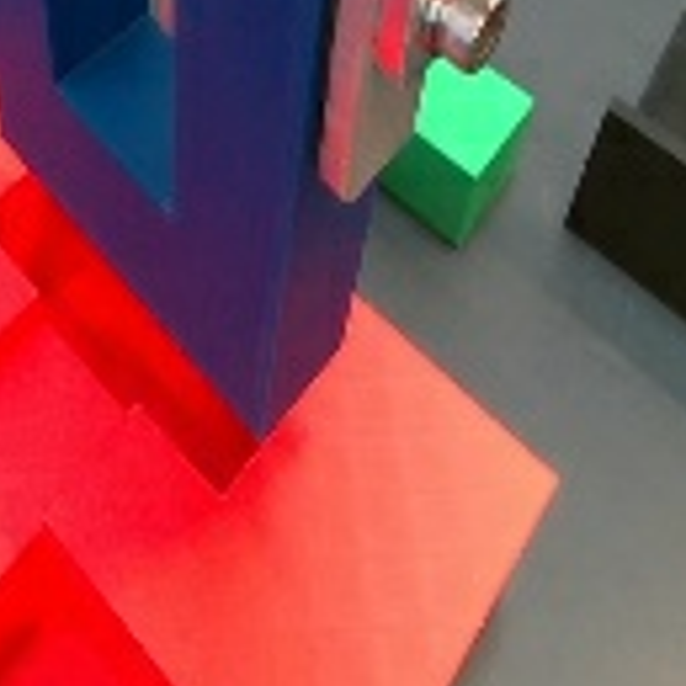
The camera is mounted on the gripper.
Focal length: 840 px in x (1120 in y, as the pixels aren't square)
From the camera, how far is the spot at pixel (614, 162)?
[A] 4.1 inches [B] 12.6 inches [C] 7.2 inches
B
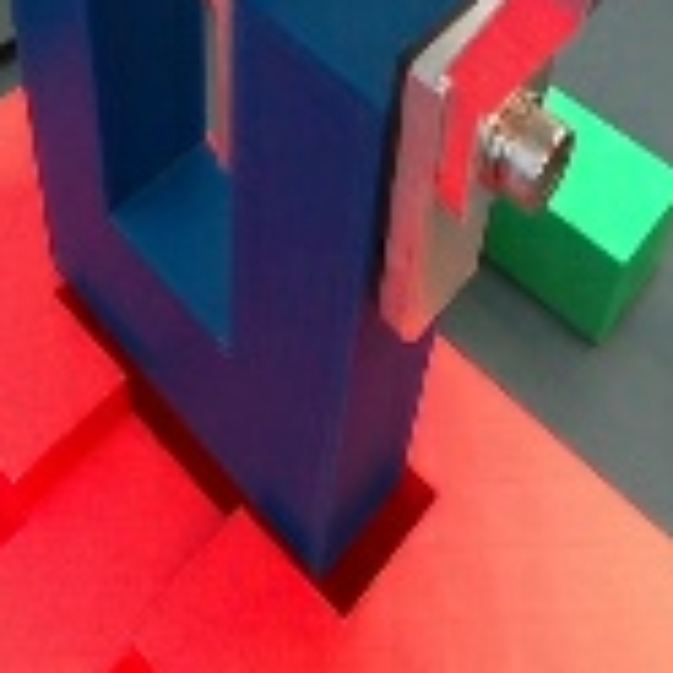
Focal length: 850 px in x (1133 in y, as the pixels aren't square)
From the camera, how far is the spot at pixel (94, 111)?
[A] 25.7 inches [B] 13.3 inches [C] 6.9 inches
C
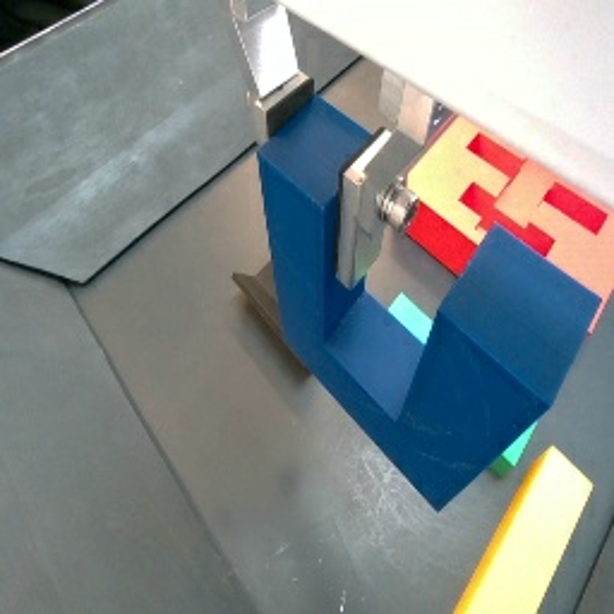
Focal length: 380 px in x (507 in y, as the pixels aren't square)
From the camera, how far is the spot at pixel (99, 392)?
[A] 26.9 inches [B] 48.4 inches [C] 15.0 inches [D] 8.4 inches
C
